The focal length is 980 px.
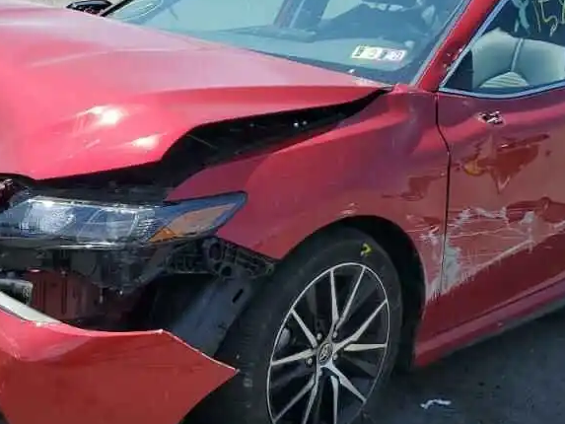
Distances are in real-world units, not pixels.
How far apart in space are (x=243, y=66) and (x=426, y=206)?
771 millimetres

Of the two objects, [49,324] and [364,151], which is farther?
[364,151]

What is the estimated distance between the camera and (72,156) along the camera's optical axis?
2.67 metres

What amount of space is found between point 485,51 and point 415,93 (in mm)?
471

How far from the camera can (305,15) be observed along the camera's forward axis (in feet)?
13.3

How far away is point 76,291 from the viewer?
273 cm

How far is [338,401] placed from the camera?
10.9 feet

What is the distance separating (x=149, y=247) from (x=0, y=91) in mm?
819

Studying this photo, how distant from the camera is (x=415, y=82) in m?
3.46

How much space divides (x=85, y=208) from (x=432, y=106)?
1348 millimetres

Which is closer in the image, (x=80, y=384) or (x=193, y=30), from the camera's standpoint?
(x=80, y=384)

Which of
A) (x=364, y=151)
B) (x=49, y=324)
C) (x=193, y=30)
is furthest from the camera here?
(x=193, y=30)

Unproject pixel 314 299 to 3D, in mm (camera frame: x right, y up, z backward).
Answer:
(97, -274, -3094)

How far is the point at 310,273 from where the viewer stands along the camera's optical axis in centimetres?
300

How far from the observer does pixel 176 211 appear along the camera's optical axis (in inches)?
105

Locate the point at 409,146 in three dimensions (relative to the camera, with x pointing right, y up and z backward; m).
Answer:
(0.41, 0.21, -3.29)

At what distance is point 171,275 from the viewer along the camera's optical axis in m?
2.76

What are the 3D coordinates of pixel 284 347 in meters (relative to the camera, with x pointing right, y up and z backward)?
(0.01, -0.42, -3.06)

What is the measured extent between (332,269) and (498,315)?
1.11 meters

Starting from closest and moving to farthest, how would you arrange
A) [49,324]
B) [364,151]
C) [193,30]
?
[49,324], [364,151], [193,30]

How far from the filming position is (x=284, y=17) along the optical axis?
4.10m

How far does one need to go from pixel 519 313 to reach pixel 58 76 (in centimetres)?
211

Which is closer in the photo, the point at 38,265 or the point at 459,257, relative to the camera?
the point at 38,265
